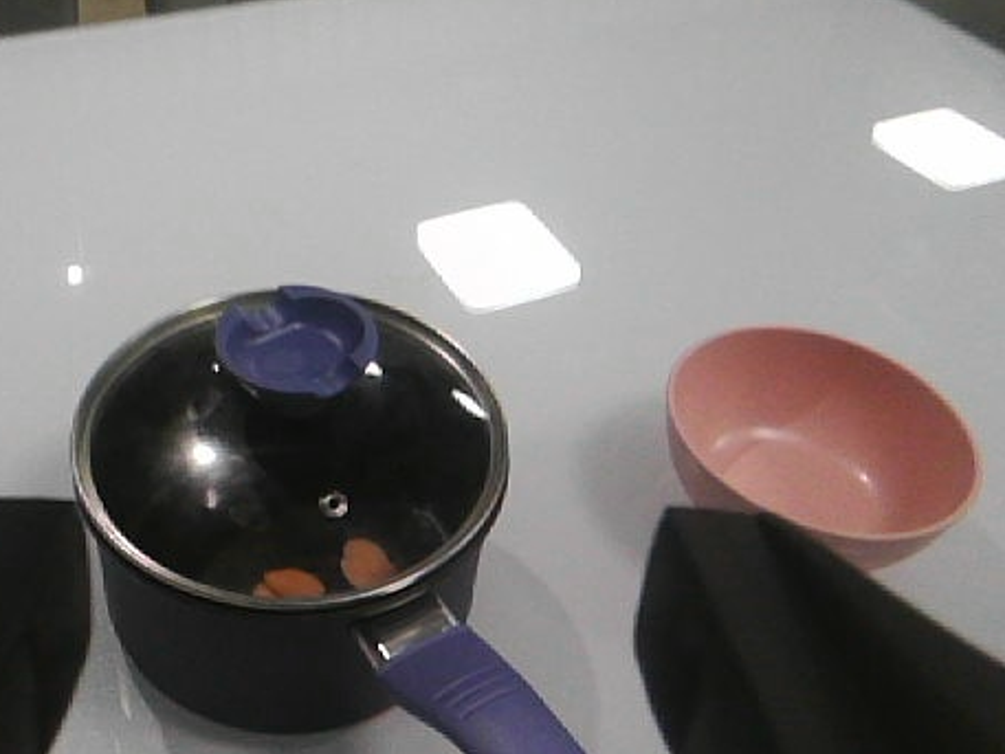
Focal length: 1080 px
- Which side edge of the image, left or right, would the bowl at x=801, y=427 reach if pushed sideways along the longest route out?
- left
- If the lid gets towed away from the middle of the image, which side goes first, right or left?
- left
